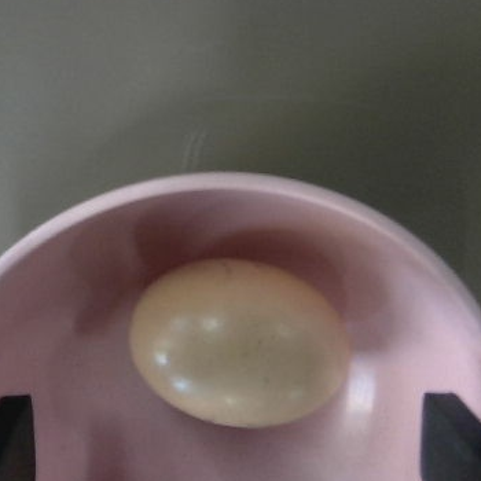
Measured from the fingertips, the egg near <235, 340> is 1.8 centimeters away.
